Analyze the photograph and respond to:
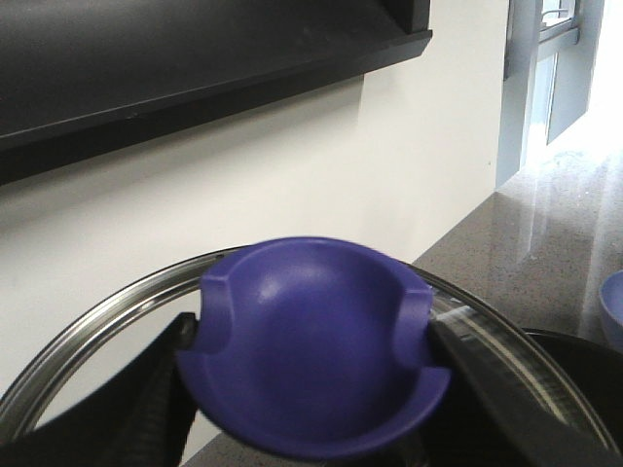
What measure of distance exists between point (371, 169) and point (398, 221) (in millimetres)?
111

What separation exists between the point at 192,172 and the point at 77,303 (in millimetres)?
122

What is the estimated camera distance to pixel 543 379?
0.157 m

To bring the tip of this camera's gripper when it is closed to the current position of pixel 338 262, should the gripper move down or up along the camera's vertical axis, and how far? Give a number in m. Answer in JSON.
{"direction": "up", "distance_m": 0.020}

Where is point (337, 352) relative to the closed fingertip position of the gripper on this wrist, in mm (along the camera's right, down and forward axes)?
(6, -1, -6)

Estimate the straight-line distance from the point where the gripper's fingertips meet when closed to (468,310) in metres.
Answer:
0.080

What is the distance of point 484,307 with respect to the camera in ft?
0.571

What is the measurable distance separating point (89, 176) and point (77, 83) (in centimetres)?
8.5

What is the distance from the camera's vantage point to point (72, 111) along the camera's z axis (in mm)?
236

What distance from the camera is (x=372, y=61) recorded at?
0.411 meters

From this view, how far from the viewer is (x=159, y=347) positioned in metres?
0.097

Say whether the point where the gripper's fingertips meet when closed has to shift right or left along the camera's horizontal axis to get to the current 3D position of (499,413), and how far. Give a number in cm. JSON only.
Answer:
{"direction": "right", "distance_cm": 3.3}

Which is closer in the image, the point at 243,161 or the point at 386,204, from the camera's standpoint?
the point at 243,161

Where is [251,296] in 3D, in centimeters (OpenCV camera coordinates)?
(-1.5, 2.0, 11.8)

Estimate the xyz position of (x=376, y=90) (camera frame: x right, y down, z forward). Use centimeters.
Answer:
(7.1, -13.8, 53.7)

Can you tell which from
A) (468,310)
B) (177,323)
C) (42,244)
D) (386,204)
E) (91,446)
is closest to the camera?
(91,446)

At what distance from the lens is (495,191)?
885 mm

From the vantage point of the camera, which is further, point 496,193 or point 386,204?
point 496,193

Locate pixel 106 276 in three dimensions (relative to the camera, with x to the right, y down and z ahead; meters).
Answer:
(-0.142, 0.043, 0.333)

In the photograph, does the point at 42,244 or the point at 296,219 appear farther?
the point at 296,219

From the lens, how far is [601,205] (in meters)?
0.803

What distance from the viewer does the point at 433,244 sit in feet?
2.432

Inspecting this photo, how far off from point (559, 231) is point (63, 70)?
714 millimetres

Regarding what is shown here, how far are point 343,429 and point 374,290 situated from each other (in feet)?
0.113

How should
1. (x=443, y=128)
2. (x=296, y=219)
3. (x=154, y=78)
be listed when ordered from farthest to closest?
(x=443, y=128)
(x=296, y=219)
(x=154, y=78)

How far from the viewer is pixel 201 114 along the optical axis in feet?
0.961

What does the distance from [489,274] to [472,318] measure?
51.5 centimetres
